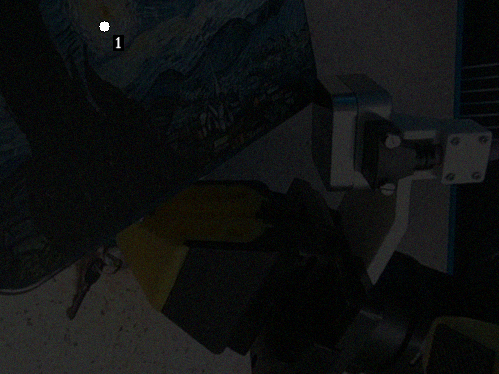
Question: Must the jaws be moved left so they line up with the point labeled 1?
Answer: yes

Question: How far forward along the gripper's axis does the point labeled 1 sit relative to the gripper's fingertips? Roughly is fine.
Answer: approximately 7 centimeters

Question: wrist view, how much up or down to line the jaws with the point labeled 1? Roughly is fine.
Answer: 5 centimeters up

